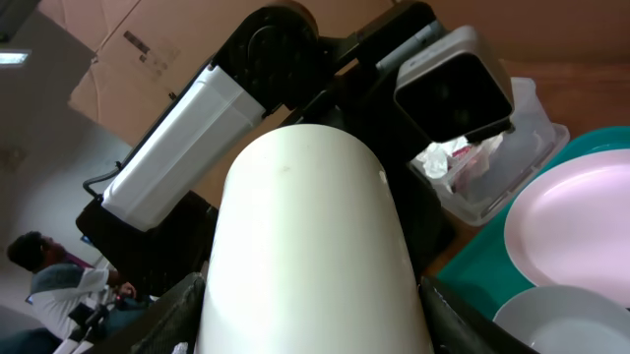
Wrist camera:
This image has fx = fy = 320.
What depth would a depth sensor at the camera report for the surface at (420,36)? 8.1 inches
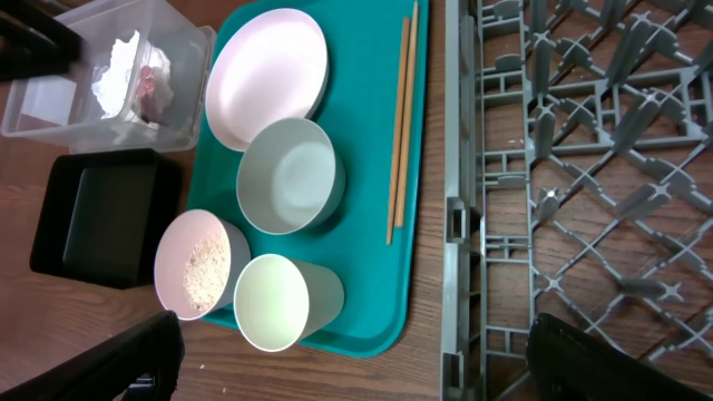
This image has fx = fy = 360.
What depth would a depth sensor at the camera report for the surface at (32,344)? 23.3 inches
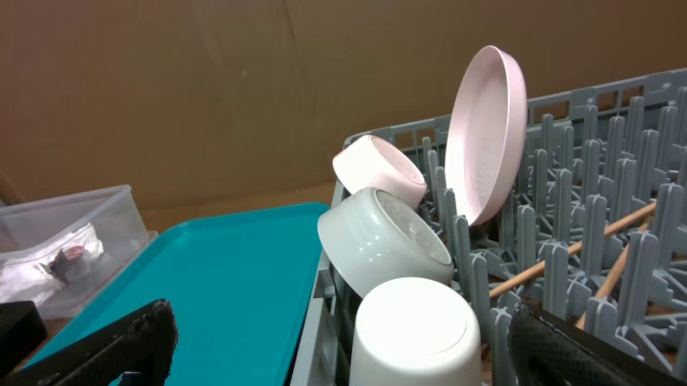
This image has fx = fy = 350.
What depth would a depth sensor at the camera report for the cup near (413,332)? 5.9 inches
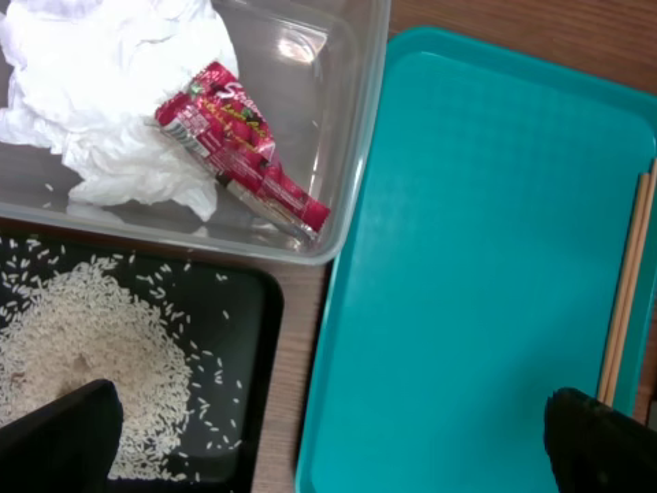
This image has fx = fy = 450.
What depth would a depth sensor at the camera report for the white napkin near (101,95)? 11.5 inches
